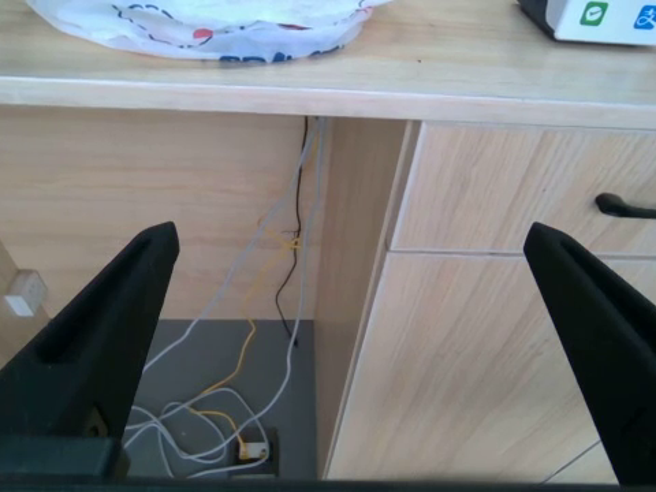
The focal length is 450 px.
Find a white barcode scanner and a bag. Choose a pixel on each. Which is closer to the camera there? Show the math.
White barcode scanner: pixel (588, 21), depth ~ 34.0 cm
Bag: pixel (202, 29), depth ~ 28.9 cm
Comparison: 28.9 < 34.0
Closer: bag
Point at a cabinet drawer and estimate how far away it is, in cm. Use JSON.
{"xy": [503, 178], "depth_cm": 34.5}
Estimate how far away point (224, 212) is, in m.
0.965
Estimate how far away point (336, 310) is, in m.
0.685
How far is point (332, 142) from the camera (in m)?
0.805
